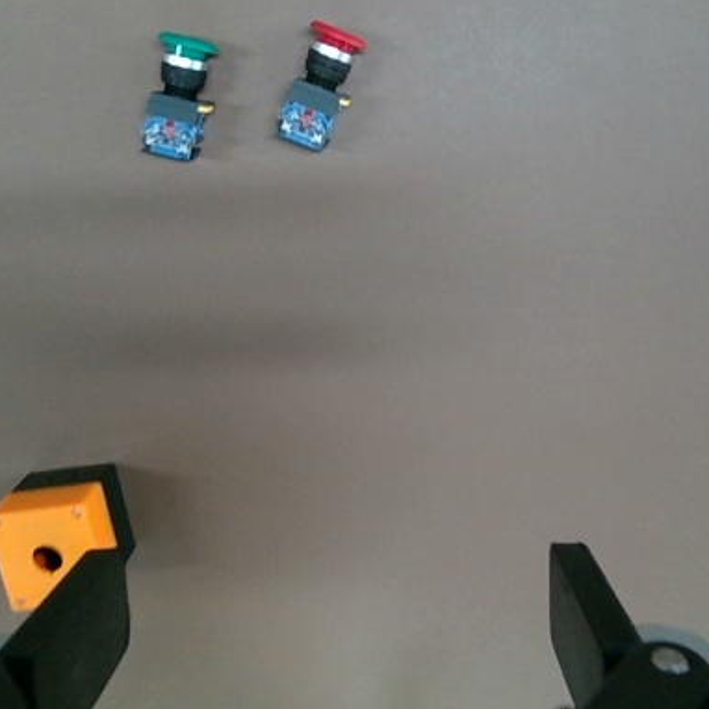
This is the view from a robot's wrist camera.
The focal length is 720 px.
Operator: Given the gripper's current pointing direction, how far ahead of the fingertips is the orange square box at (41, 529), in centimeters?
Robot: 32.6 cm or so.
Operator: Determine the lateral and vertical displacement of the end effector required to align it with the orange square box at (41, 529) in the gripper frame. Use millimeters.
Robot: It's 229 mm to the left and 143 mm down.
